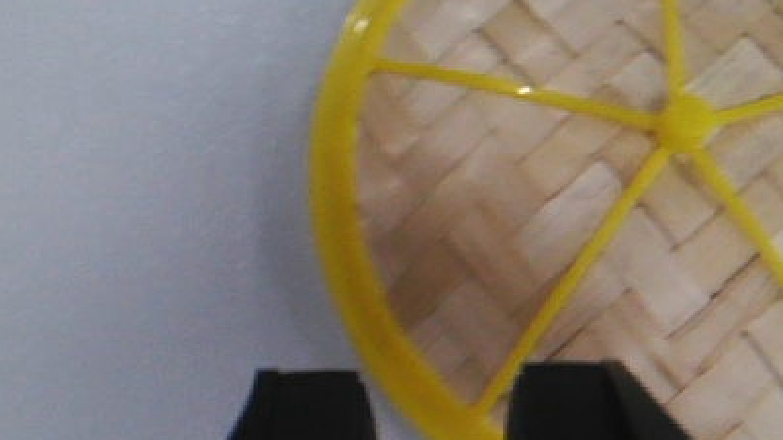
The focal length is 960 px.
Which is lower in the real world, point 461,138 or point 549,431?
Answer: Point 461,138.
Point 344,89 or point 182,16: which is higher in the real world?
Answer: Point 344,89.
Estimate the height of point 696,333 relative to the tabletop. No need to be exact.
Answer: About 35 mm.
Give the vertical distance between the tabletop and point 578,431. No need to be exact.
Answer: About 206 mm.
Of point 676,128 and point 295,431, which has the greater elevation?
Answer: Point 295,431.
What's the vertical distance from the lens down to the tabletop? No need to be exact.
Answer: About 310 mm.
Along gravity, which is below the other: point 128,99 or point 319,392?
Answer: Point 128,99.
